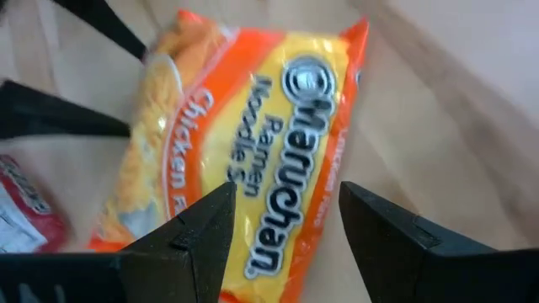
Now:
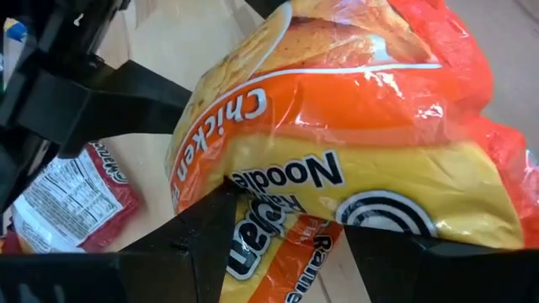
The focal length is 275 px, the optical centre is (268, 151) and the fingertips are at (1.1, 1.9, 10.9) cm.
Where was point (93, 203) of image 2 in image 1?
[9, 239]
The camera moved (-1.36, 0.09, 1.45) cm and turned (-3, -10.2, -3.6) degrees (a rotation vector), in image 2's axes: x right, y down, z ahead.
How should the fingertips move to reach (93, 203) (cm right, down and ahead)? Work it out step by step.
In image 1: (9, 239)
Lens distortion: small
Corrected for the turn = (9, 239) rotated by (3, 10.2, 3.6) degrees = (88, 200)
Parallax in x = 88 - 93 = -5 px, too small to triangulate
Depth by eye ≈ 19.4 cm
Right of the camera ≈ -12.5 cm
Down from the camera ≈ 3.7 cm
Offset = (right, down, depth) - fingertips = (-12.5, 3.7, 19.4) - (1.1, 1.9, 10.9) = (-13.6, 1.8, 8.5) cm
Between the fingers? no
